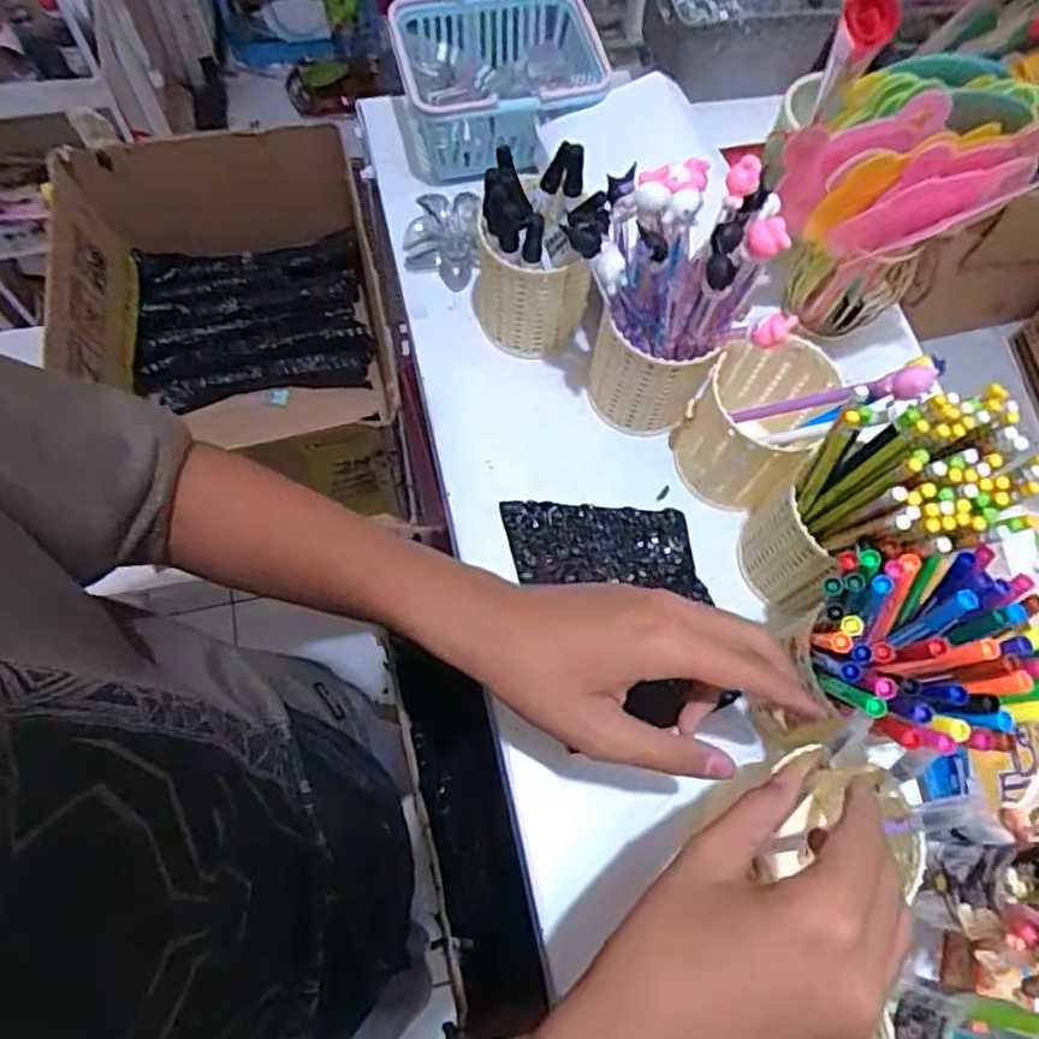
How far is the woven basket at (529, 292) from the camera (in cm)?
54.8
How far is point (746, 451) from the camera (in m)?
0.468
